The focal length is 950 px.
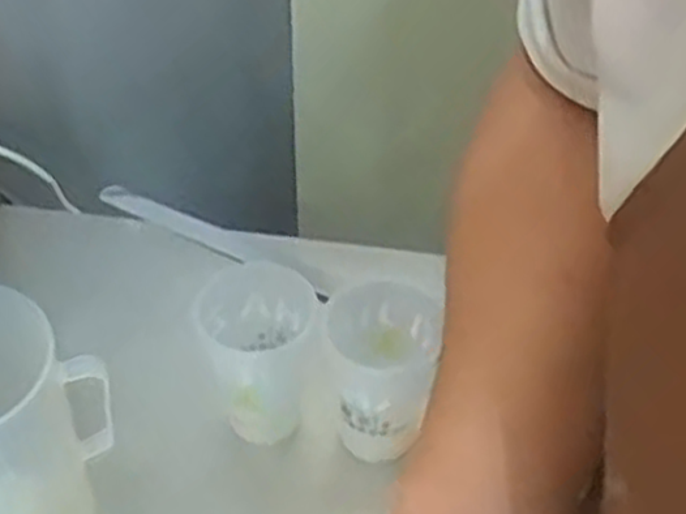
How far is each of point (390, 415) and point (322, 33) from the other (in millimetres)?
919

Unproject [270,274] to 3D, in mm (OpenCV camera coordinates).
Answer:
(-57, 14, 744)

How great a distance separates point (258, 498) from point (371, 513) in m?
0.089

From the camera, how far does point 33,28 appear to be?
1.112 meters

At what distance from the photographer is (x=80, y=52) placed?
1240mm

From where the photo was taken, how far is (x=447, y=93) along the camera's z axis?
1.650 metres

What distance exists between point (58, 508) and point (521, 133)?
0.402m

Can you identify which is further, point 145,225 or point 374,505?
point 145,225

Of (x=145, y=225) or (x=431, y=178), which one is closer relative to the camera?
(x=145, y=225)

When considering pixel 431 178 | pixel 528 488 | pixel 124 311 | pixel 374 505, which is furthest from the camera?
pixel 431 178

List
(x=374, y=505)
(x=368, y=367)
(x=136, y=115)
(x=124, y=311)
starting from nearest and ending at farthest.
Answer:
(x=368, y=367)
(x=374, y=505)
(x=124, y=311)
(x=136, y=115)

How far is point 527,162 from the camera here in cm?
41.1

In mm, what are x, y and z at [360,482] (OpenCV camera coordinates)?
(14, 180, 750)

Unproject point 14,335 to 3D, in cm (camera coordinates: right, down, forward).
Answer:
(-20.3, 4.8, 57.1)

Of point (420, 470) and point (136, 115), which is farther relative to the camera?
point (136, 115)

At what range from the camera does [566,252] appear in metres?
0.389

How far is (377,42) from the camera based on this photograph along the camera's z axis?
1532 millimetres

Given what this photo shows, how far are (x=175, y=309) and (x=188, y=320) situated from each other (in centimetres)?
1.9

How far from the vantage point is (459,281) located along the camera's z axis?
41.5 cm

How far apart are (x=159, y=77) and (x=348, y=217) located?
465 mm

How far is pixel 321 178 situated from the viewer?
1.673m

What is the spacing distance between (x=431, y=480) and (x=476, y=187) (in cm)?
13.3

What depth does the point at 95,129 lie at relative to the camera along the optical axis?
134.0 cm
